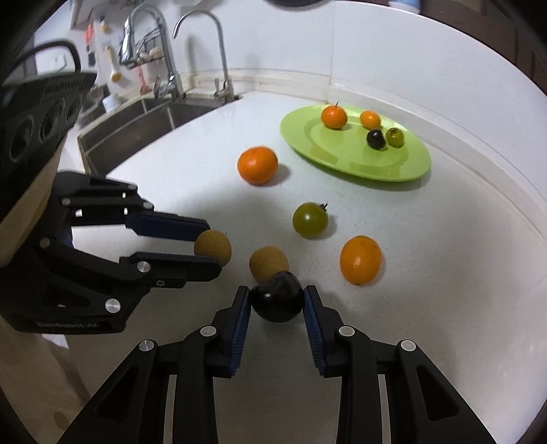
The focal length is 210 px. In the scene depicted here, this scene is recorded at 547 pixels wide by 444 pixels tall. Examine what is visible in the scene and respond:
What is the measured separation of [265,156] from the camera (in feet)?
0.63

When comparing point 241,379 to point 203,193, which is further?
point 203,193

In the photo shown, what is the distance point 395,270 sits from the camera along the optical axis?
15.0 centimetres

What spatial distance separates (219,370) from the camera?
0.201ft

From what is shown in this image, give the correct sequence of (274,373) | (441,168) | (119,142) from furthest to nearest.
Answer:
(119,142) > (441,168) > (274,373)

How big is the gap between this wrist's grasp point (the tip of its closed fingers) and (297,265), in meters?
0.04

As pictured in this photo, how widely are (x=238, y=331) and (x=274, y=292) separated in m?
0.03

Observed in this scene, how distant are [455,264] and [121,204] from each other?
0.915 ft

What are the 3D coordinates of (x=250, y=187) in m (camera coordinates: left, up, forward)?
(0.027, 0.049, 0.212)

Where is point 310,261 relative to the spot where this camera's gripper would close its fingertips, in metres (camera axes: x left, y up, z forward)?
(-0.025, 0.016, 0.030)

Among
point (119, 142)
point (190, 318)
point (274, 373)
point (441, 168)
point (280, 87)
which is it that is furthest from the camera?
point (119, 142)

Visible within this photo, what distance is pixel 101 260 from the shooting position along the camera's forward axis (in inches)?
2.80

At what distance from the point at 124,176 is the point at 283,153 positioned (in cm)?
23.8

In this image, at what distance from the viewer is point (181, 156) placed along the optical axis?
0.860ft

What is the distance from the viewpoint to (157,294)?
0.474 feet

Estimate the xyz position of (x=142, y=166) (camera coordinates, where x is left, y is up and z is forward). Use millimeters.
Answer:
(201, 102, 258)

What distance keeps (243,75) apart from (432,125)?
18.35 inches

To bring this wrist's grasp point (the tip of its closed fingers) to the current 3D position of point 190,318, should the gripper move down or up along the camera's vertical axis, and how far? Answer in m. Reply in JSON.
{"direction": "down", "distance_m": 0.024}

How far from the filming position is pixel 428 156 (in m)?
0.22

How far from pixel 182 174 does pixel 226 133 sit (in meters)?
0.11

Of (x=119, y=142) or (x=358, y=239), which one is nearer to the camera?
(x=358, y=239)

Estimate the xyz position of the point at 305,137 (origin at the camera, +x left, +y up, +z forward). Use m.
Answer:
(-0.038, 0.127, 0.254)

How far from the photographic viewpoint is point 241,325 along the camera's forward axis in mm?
85

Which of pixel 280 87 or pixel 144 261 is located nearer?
pixel 144 261

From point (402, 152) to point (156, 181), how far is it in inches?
13.12

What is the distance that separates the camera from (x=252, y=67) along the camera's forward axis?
16.28 inches

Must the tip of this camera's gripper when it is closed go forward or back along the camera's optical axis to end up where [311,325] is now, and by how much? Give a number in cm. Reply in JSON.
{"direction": "back", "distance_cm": 4.3}
